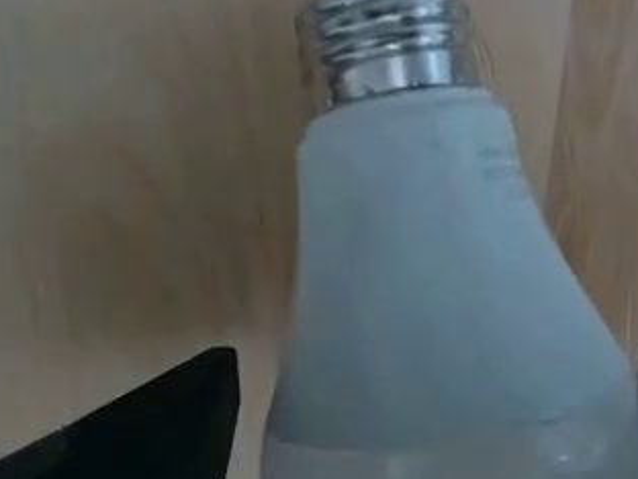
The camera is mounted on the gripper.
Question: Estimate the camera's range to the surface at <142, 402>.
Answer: Its depth is about 8 cm.

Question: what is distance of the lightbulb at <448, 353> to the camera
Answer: It's roughly 8 cm from the lens.

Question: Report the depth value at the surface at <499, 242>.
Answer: 8 cm.

